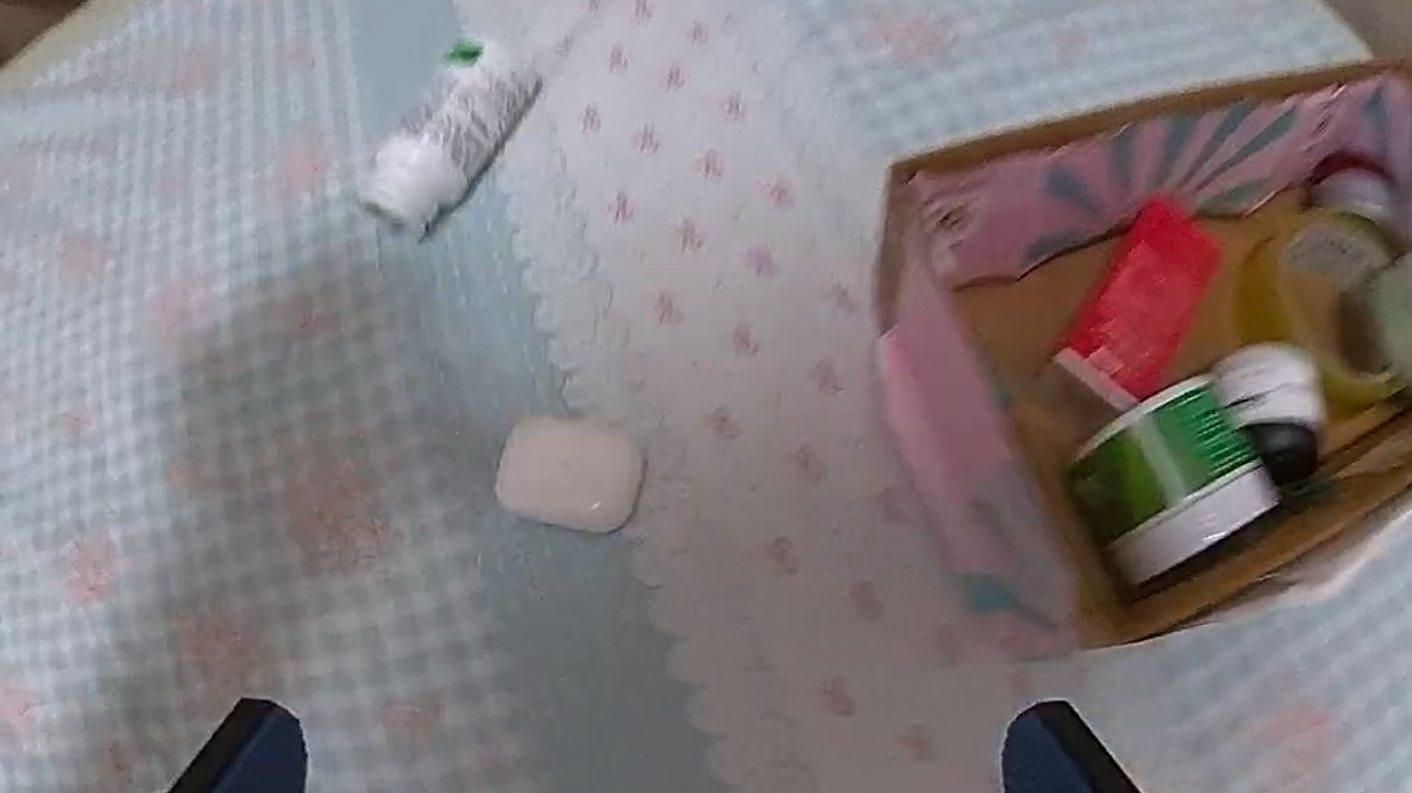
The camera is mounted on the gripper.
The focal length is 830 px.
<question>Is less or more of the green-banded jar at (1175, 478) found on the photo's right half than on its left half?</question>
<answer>more</answer>
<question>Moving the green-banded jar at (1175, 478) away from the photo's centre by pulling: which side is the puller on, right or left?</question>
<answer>right</answer>
